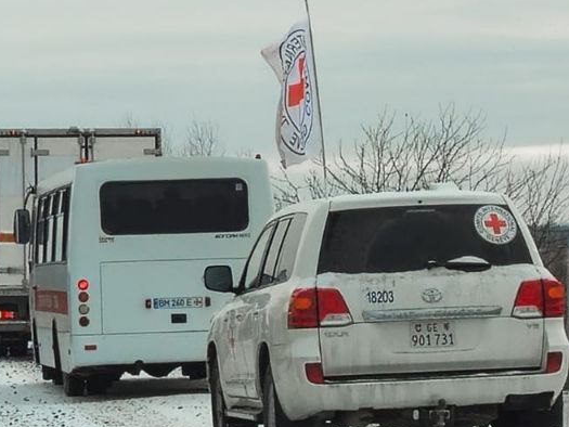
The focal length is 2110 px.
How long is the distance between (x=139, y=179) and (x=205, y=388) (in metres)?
4.24

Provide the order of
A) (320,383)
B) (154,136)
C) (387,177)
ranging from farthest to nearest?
(387,177), (154,136), (320,383)

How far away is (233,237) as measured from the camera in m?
26.3

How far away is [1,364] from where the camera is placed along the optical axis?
131 feet

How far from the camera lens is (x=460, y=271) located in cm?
1508

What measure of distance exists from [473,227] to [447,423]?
1.43m

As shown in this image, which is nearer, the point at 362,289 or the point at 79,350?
the point at 362,289

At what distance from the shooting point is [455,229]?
15.3 m

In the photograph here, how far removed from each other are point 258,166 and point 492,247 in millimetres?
11472

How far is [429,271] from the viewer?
15082 mm

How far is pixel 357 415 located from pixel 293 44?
18.0 m

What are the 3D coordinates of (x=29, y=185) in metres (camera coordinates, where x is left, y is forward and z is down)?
(4.27, 35.67, -0.46)

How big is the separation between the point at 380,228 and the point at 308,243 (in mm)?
543

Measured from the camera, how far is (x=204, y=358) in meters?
26.7

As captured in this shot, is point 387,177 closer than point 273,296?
No

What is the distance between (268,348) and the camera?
15544 mm

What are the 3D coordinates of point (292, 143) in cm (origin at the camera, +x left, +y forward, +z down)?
(-12, 3264, -108)

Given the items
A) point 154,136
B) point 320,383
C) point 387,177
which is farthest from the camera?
point 387,177

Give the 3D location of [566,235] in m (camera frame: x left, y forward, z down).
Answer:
(-5.81, 43.38, 0.46)

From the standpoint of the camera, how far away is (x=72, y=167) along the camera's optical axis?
2664 centimetres

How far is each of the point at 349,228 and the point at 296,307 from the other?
71 centimetres

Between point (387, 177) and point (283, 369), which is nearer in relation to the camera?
point (283, 369)

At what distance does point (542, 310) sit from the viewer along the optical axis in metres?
15.2
